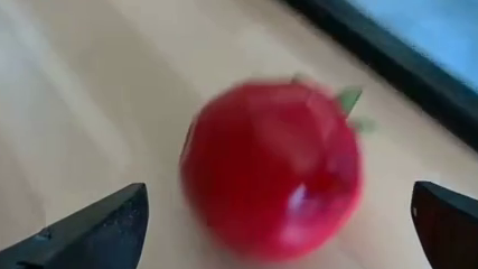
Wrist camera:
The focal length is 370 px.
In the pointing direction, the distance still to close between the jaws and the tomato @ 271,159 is 1.1 cm.
